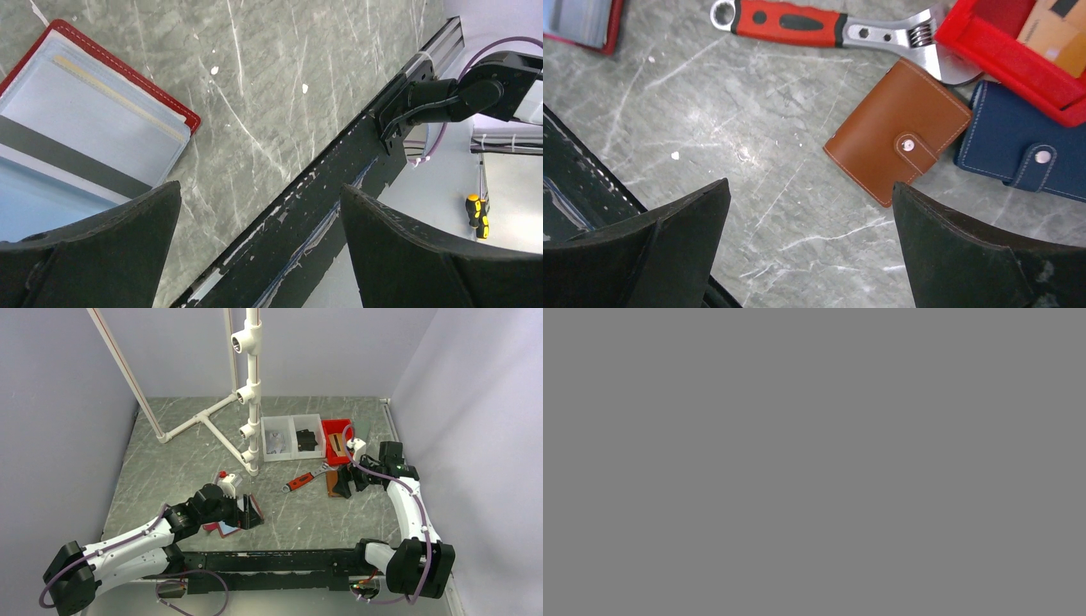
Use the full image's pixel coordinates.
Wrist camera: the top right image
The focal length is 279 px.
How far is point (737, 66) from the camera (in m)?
0.278
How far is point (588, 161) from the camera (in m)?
0.324
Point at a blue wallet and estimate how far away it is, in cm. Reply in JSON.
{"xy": [1020, 150], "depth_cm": 21.0}
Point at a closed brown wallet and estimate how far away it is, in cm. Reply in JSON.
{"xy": [898, 131], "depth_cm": 22.9}
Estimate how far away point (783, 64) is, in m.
0.268
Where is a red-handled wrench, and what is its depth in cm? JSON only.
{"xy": [799, 22], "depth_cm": 24.6}
